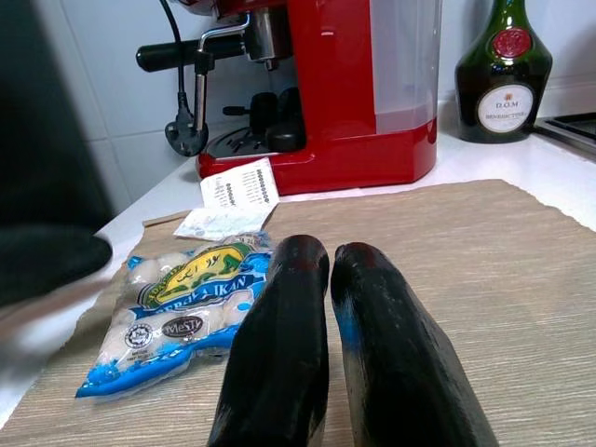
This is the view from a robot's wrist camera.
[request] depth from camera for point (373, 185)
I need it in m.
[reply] 0.384
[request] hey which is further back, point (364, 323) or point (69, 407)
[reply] point (69, 407)
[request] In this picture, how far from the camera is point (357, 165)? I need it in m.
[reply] 0.374
